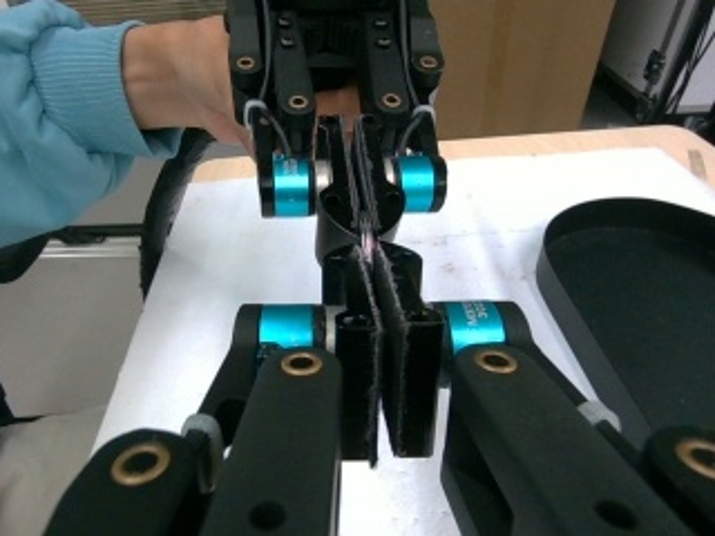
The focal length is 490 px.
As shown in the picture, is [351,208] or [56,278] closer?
[351,208]

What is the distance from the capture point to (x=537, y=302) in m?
0.364

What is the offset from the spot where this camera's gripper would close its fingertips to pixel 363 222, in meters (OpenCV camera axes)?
(0.002, -0.018, 0.009)

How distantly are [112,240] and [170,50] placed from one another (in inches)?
62.01

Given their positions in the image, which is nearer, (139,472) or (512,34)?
(139,472)

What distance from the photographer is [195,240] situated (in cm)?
43.4

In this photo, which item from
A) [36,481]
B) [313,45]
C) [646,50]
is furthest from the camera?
[646,50]

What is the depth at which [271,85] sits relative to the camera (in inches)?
5.95

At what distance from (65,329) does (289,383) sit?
4.870 feet

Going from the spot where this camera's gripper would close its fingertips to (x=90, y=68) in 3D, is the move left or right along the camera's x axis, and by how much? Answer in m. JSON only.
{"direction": "left", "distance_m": 0.141}

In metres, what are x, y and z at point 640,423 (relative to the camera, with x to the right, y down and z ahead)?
(0.144, 0.080, 0.260)

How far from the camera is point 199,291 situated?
380 mm

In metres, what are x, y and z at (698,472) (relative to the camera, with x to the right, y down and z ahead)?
(0.036, 0.022, 0.055)

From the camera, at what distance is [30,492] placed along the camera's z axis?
0.398 meters

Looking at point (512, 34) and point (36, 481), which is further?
point (512, 34)

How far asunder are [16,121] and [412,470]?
290 millimetres

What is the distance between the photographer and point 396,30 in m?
0.167

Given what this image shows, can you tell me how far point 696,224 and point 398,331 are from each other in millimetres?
405

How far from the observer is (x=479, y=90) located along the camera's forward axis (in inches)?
72.29

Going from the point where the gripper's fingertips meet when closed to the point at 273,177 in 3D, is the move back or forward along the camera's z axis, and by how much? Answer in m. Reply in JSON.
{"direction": "forward", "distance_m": 0.022}

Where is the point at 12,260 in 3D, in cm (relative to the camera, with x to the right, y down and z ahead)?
(-30.1, -0.7, 39.8)

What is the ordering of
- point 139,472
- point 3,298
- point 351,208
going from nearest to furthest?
point 139,472, point 351,208, point 3,298

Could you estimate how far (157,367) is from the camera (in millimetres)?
321

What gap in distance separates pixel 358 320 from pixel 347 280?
0.042ft

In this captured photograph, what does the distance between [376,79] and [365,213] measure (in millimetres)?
57

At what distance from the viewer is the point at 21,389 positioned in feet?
3.741

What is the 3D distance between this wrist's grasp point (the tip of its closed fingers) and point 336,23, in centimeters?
11.0
